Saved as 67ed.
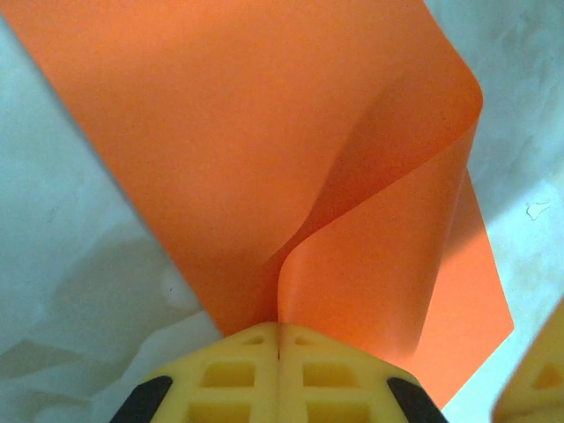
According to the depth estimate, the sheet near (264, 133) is 3.4 inches from the camera.
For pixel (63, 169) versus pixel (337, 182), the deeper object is pixel (337, 182).
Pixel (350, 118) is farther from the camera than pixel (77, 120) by 1.1 inches.
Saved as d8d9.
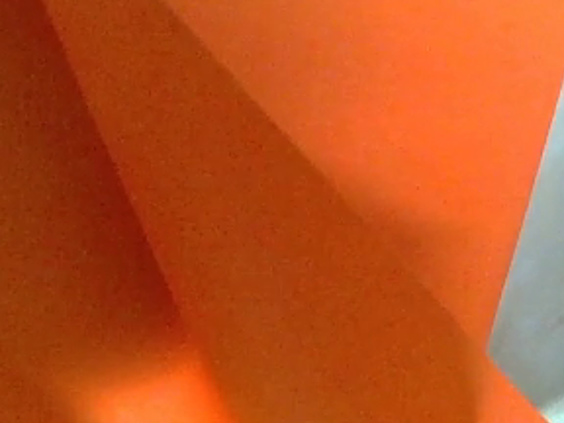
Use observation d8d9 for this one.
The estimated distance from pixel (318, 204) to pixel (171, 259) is 0.6 inches.
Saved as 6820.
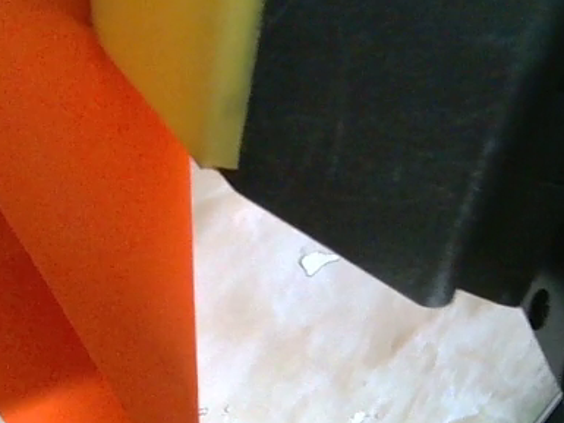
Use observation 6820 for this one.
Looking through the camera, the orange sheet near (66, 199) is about 3.7 inches away.
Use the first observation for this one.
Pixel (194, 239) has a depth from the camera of 3.2 inches.
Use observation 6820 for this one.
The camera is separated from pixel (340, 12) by 2.5 inches.
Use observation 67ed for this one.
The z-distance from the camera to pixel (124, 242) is 3.0 inches.
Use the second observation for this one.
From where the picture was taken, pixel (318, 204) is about 2.8 inches away.
